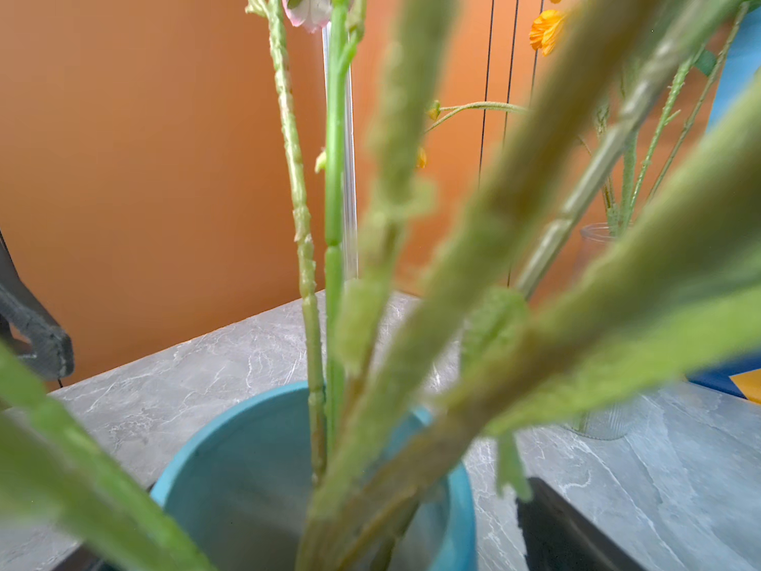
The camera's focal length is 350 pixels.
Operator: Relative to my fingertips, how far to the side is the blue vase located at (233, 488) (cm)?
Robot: 3.3 cm left
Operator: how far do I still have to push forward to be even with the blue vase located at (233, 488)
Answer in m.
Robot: 0.007 m
